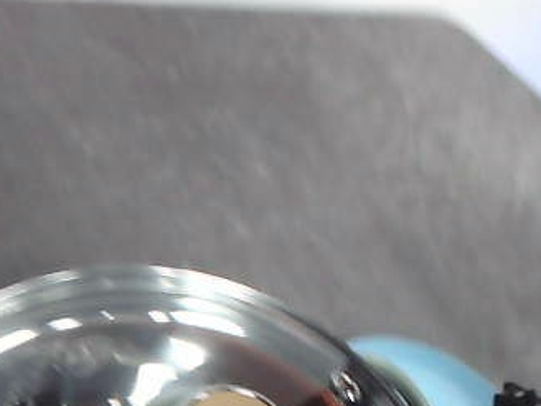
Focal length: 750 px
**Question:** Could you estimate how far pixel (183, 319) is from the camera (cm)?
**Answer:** approximately 36.3 centimeters

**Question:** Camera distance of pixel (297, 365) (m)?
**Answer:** approximately 0.352 meters

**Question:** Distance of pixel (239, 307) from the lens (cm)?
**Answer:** approximately 36.2 centimeters

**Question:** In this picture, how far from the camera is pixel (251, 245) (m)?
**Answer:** approximately 0.629 meters

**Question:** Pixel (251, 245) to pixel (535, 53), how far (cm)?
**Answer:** approximately 100.5 centimeters

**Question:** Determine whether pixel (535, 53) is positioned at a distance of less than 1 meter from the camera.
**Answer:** no

